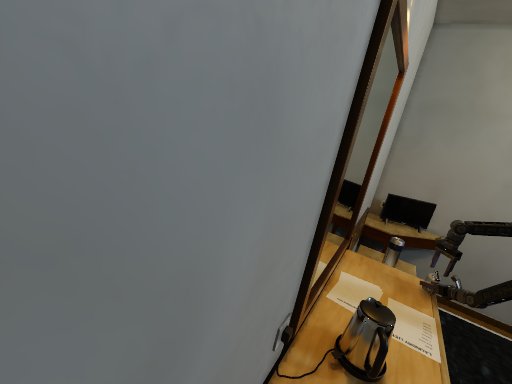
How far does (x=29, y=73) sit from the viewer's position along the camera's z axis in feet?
0.382

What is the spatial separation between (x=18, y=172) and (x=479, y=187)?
3149mm

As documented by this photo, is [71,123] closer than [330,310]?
Yes

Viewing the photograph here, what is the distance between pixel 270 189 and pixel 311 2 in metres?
0.246

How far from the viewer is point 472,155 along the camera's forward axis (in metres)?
2.365

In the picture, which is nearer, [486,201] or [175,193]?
[175,193]

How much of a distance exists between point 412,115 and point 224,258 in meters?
2.866

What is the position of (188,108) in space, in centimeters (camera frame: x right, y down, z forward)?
(-5.4, -6.6, 20.2)

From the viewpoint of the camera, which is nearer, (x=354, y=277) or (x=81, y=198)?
(x=81, y=198)

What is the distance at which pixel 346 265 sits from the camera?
1564 mm

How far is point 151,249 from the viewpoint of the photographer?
215 millimetres

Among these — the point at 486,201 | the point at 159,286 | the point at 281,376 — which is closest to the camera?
the point at 159,286

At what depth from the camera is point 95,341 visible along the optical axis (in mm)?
195

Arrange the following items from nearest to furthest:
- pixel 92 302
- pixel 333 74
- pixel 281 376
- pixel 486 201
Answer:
1. pixel 92 302
2. pixel 333 74
3. pixel 281 376
4. pixel 486 201

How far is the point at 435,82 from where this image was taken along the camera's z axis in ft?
7.915

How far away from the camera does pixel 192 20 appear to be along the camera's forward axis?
0.180m

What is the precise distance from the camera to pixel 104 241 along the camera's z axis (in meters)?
0.176

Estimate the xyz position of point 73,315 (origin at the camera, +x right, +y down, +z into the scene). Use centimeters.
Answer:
(-12.4, 8.4, 17.3)

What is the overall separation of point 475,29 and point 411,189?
1.481 meters

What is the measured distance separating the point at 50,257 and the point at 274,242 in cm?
36.8

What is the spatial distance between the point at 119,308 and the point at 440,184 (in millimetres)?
3028

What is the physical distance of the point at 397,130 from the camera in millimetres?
2635

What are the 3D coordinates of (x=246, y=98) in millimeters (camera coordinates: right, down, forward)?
(-10, -97, 263)
